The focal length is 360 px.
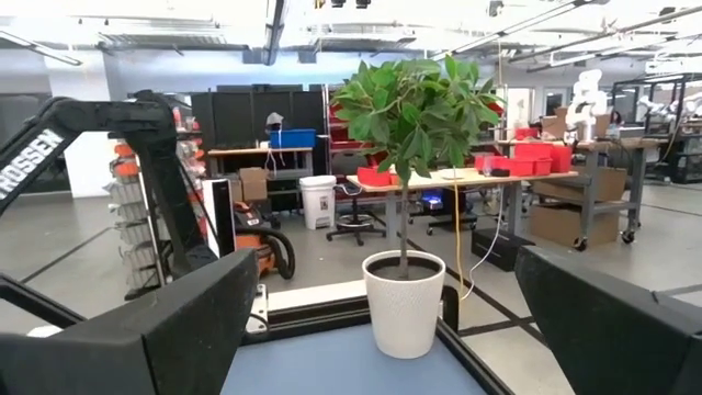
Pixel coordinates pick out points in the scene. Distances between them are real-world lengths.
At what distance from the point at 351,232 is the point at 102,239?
257.5 cm

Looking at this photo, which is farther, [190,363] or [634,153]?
[634,153]

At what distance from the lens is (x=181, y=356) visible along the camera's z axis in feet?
0.221

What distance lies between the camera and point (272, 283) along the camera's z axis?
2614 mm

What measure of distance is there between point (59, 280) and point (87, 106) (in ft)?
10.076

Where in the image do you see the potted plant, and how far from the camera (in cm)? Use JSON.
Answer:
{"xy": [406, 296], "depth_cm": 49.4}

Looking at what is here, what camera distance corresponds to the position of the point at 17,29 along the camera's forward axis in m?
3.946

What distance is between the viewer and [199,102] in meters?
4.116

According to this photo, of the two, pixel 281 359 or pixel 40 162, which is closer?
pixel 40 162

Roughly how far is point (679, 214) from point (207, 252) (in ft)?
16.753

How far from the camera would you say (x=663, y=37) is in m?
4.741

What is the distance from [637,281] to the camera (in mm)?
2478

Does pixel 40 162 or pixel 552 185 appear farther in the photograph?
pixel 552 185

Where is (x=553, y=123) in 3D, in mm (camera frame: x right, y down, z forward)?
(1866, -702, 3267)

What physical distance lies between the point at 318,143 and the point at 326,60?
180.5 centimetres

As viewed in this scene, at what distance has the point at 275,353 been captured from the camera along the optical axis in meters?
0.555

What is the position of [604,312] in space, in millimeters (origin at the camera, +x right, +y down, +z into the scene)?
(53, 24, 73)

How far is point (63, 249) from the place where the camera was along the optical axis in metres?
3.383
